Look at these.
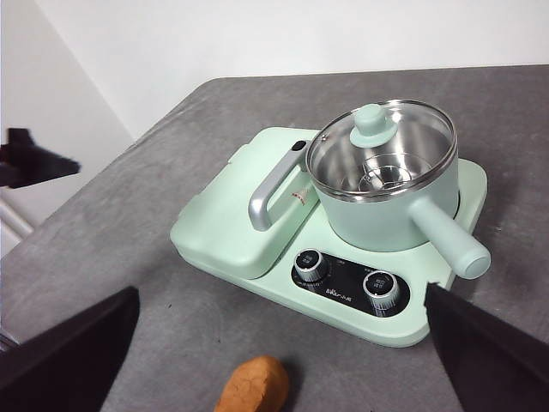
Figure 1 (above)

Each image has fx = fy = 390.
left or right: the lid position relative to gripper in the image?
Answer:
right
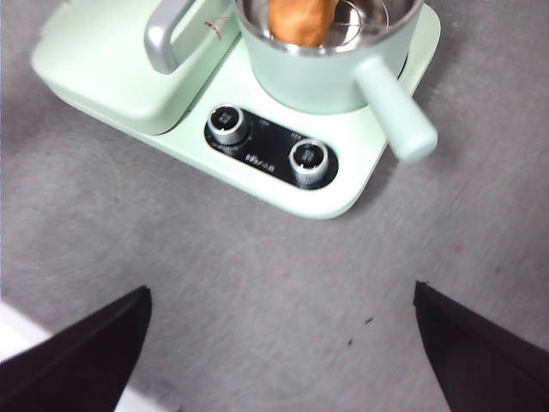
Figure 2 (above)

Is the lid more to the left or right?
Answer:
left
